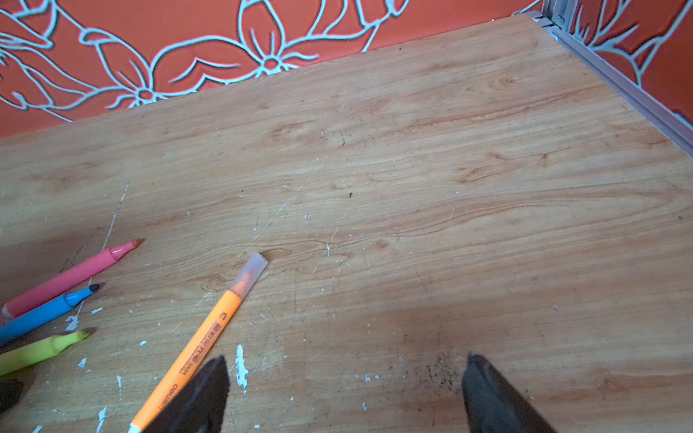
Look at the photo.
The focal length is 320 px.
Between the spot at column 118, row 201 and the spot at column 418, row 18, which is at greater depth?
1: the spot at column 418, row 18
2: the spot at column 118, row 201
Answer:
1
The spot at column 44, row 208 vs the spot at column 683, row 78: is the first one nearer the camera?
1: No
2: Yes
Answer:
1
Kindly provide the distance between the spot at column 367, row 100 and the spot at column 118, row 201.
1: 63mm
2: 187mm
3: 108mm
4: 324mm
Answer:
4
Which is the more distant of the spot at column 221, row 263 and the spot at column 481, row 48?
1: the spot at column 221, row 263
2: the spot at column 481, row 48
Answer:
2
